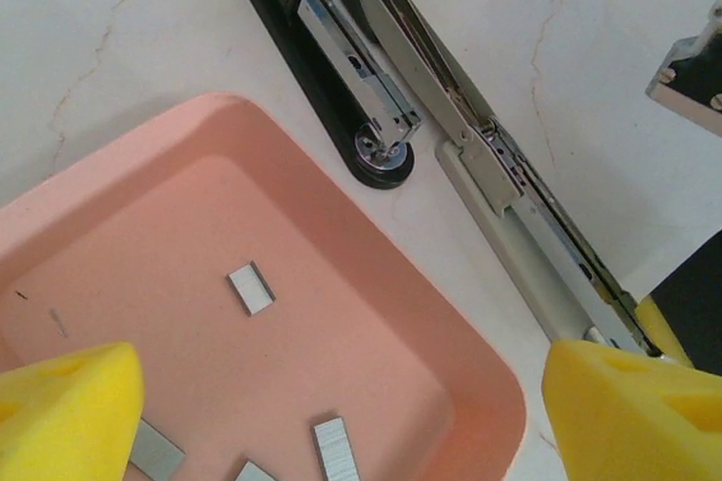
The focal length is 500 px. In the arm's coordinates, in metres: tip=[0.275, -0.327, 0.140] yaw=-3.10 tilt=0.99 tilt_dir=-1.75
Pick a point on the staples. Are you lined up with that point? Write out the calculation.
Staples: at (250, 287)
Spot straight below the gripper: (247, 413)
Error right in the image ≈ -0.002 m
Error up in the image ≈ 0.049 m
Image right, in the arm's axes = (cos(yaw), sin(yaw)) = (cos(-3.10), sin(-3.10)) = (-0.999, -0.042)
Image up, in the arm's axes = (-sin(yaw), cos(yaw)) = (0.042, -0.999)
Move = error right * image right + error up * image up = -0.002 * (-0.999, -0.042) + 0.049 * (0.042, -0.999) = (0.004, -0.049) m
New position = tip + move = (0.275, -0.327) + (0.004, -0.049) = (0.279, -0.376) m
Length of the move = sqrt(0.004^2 + (-0.049)^2) = 0.049 m
Lined up (within 0.02 m)? 0.049 >= 0.02, so no
